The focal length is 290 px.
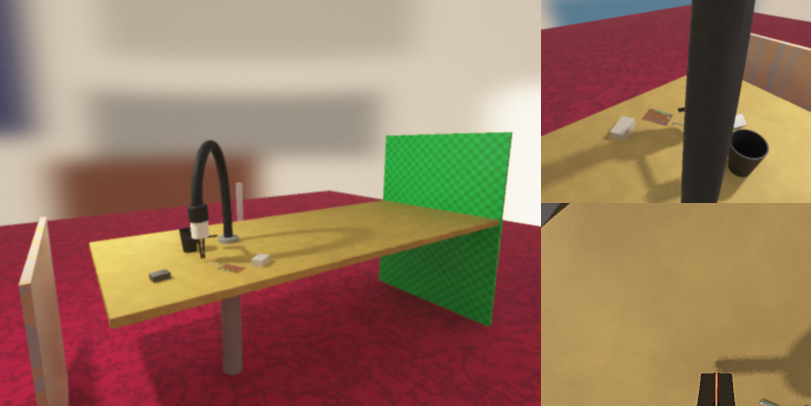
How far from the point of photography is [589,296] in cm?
14.9

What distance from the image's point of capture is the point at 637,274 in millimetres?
141

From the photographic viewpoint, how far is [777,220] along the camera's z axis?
0.122 metres

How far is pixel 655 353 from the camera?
163 mm

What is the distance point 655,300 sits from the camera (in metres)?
0.147

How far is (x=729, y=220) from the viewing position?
0.124 metres

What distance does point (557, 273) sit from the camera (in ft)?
0.472

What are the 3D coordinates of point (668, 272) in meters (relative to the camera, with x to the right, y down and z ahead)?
(-0.004, -0.015, 0.139)

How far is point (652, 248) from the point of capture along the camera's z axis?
134mm

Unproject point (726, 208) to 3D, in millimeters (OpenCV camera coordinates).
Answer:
(22, -42, 122)

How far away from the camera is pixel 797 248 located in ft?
0.417
